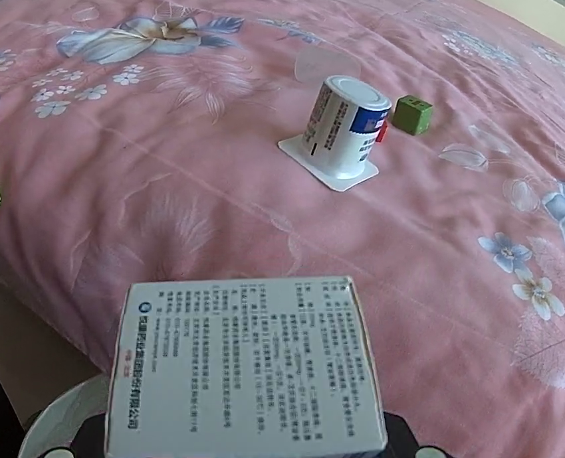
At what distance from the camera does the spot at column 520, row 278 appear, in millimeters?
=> 252 millimeters
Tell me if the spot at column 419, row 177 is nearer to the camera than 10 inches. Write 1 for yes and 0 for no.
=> 0
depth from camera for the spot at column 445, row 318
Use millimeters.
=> 217 millimeters
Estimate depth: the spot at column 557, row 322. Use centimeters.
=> 23.1 centimeters
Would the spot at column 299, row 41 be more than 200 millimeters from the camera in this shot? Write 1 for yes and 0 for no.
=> 1
